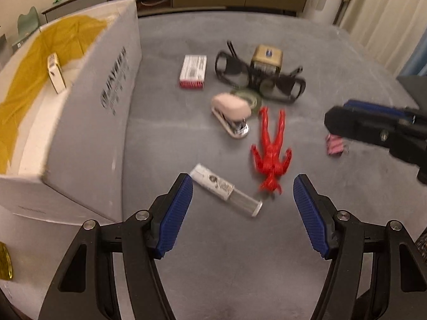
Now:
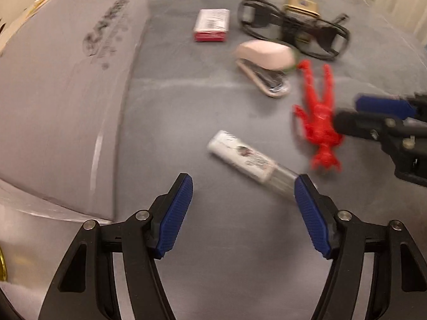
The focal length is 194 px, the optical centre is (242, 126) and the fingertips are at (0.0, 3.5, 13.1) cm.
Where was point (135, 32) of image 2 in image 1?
[132, 76]
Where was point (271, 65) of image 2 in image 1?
[233, 117]
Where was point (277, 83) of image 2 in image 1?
[240, 127]
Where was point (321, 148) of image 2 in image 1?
[269, 177]
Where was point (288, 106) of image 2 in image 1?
[247, 145]
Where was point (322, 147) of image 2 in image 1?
[269, 176]
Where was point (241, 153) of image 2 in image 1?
[212, 179]
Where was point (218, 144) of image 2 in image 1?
[196, 173]
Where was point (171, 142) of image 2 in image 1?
[162, 171]
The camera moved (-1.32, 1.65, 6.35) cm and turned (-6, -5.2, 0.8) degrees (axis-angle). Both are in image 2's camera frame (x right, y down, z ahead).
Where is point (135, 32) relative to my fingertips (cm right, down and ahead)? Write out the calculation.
In image 1: (132, 76)
Lens distortion: too large to triangulate
Depth ≈ 19.4 cm
Right of the camera ≈ -13.3 cm
Down from the camera ≈ -11.8 cm
Offset = (right, down, depth) − fingertips = (-13.3, -11.8, 19.4) − (0.0, 3.5, 13.1) = (-13.3, -15.3, 6.3) cm
Would the fingertips close on that exact spot? no
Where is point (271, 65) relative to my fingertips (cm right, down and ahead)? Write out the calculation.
In image 1: (233, 117)
Lens distortion: too large to triangulate
Depth ≈ 14.9 cm
Right of the camera ≈ 2.3 cm
Down from the camera ≈ -4.9 cm
Offset = (right, down, depth) − fingertips = (2.3, -4.9, 14.9) − (0.0, 3.5, 13.1) = (2.3, -8.4, 1.8) cm
Would the fingertips close on that exact spot? no
